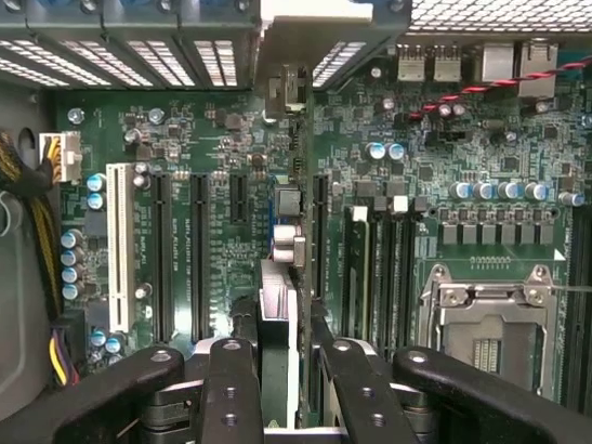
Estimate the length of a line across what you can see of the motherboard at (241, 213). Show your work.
Physical size ~ 27.4 cm
Endpoints: (61, 203), (572, 234)
Size in pixels = sqrt((572 - 61)**2 + (234 - 203)**2) = 512 px
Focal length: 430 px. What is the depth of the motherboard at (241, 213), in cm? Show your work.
Depth = focal length * physical size / size in pixels = 430 * 27.4 / 512 = 23.0 cm
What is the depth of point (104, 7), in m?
0.111
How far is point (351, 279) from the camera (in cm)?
22.5
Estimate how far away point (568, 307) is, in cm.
23.0
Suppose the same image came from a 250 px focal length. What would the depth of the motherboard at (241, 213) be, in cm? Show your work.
Depth = focal length * physical size / size in pixels = 250 * 27.4 / 512 = 13.4 cm
